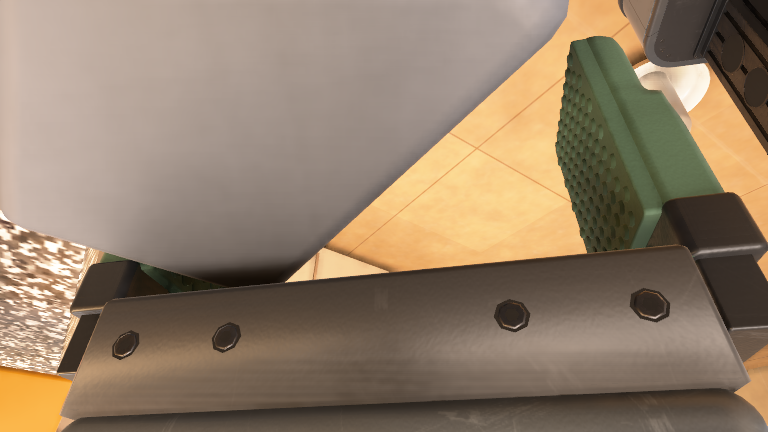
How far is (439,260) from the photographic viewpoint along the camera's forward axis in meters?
1.981

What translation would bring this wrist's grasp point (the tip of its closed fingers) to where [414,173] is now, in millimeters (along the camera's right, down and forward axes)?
(102, -120, 1392)

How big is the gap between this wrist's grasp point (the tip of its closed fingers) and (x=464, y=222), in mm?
1643

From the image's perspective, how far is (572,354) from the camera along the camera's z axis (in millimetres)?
57

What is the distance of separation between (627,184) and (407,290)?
0.046 m

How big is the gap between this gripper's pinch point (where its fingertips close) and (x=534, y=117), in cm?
128.1

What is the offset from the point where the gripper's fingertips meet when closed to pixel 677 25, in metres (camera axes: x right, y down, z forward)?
(0.524, -0.316, 0.670)

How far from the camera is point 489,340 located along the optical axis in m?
0.061

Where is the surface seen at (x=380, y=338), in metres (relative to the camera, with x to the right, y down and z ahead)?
(-0.001, 0.018, 0.064)

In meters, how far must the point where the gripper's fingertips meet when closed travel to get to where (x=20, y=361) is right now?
0.460

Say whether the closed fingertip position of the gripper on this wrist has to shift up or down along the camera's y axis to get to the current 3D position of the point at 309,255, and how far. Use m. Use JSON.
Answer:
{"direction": "down", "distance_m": 0.032}

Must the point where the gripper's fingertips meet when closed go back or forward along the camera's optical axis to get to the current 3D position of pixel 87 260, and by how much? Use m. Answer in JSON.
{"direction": "forward", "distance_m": 0.131}

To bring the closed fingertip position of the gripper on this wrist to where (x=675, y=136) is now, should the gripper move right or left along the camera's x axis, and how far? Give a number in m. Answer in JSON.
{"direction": "right", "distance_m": 0.051}

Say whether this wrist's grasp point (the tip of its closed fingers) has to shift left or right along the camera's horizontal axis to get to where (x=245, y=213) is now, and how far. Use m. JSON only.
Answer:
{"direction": "left", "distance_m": 0.024}

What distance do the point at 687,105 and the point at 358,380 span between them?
1433 mm

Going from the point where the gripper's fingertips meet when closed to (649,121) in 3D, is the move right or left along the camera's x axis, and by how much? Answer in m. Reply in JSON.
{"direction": "right", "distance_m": 0.048}

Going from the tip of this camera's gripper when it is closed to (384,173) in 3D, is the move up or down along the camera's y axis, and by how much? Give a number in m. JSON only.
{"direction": "down", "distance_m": 0.020}

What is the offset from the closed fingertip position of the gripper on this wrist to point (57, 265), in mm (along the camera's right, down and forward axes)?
(-188, 54, 124)

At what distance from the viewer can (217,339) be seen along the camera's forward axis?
6.9 centimetres

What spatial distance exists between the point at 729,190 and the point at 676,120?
1.836 metres
